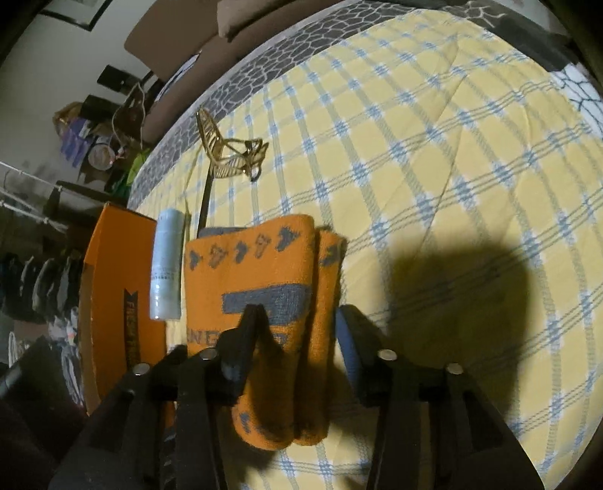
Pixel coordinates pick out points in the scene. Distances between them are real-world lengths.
Query: Measure pixel [209, 412] to pixel [219, 218], straight line.
Result: 18.4 cm
Query: Measure pixel [300, 182] to pixel [407, 349], straight line.
Result: 12.9 cm
Query: Measure pixel [190, 264] to pixel [393, 239], straight line.
Result: 13.7 cm
Query: Please tell me the depth of pixel [236, 261] as seen from the camera.
Result: 13.7 cm
Query: Which one is closer to the lens, pixel [300, 182] or pixel [219, 218], in this image?
Result: pixel [300, 182]
Query: camera to pixel [190, 264] distance pls
Result: 15.9 cm
Query: Determine whether pixel [209, 412] is located at a distance greater than 9 cm from the camera. Reply YES or NO.
Result: NO
Query: Need depth of pixel [393, 239] from the camera.
Result: 11.6 cm
